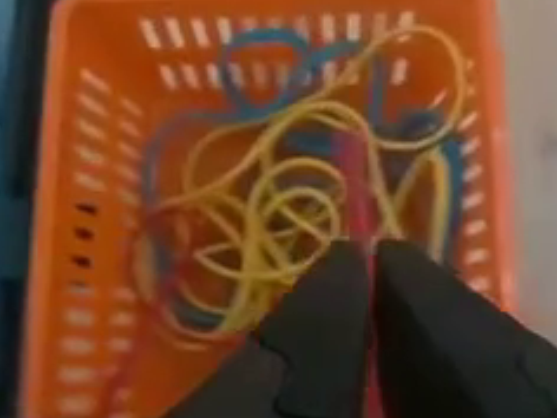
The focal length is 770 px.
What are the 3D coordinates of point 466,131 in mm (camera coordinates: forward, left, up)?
(197, -49, 20)

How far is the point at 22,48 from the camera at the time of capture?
10.01 inches

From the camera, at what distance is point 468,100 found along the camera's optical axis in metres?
0.196

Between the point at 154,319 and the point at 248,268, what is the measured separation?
0.107ft

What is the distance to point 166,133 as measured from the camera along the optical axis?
9.39 inches

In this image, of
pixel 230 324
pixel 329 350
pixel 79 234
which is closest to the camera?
pixel 329 350

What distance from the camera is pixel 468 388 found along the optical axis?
0.220 ft

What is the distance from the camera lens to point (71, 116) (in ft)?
0.645

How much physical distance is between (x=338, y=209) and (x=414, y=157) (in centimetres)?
2.7

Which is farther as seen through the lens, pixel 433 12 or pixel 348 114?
pixel 348 114

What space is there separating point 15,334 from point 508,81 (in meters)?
0.172

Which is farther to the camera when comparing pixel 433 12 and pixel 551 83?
pixel 551 83

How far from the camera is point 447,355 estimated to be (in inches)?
2.87

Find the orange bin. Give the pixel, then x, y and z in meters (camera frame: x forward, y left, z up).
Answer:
[258,190], at (0.226, 0.006, 0.006)

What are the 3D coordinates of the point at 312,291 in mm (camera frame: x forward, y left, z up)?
(88, -4, -9)

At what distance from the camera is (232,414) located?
0.062m

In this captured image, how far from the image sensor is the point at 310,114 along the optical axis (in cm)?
22.1
